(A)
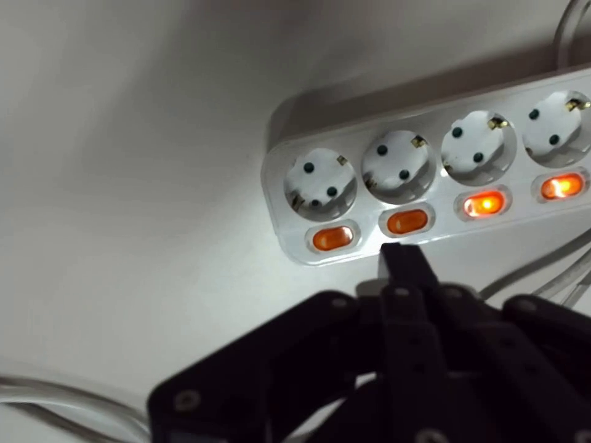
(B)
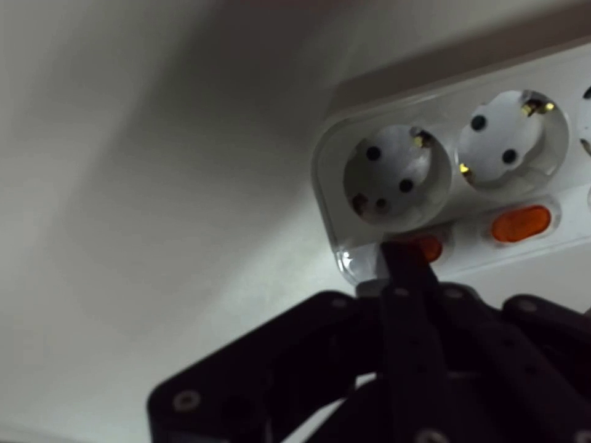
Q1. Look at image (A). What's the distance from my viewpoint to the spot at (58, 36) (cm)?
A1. approximately 25.6 cm

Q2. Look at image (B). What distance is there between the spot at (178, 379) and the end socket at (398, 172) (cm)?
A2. approximately 12.0 cm

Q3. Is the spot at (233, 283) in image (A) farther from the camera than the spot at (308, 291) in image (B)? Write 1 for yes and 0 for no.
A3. 1

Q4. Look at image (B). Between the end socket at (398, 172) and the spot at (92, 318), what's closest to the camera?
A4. the end socket at (398, 172)

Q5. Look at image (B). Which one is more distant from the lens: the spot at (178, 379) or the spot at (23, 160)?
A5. the spot at (23, 160)

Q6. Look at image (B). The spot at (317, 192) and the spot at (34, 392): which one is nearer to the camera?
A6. the spot at (317, 192)

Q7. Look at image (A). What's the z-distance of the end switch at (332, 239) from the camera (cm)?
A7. approximately 25.0 cm

